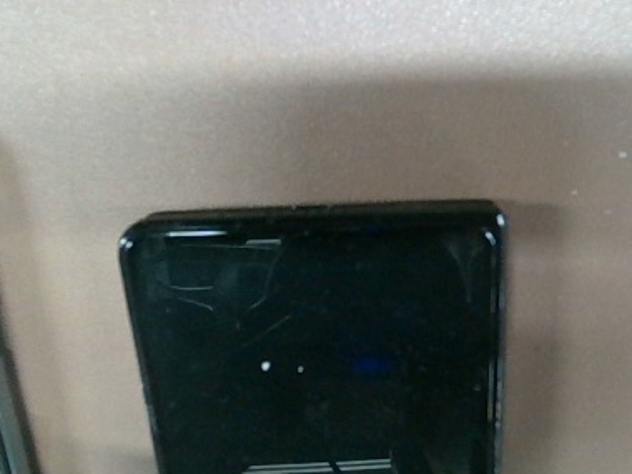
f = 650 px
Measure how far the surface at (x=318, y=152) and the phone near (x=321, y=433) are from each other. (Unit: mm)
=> About 54 mm.
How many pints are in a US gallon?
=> Eight pints
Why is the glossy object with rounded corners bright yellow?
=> It isn't yellow; it's black.
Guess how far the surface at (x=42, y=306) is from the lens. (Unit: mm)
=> 155 mm.
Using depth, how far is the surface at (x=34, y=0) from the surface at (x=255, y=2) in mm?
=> 45 mm or so.
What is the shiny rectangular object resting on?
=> A plain brownish surface
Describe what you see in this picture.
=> A glossy, dark rectangular object with rounded corners, which looks like a phone, lies on a plain brownish surface, with part of a grey edge visible at the lower left.
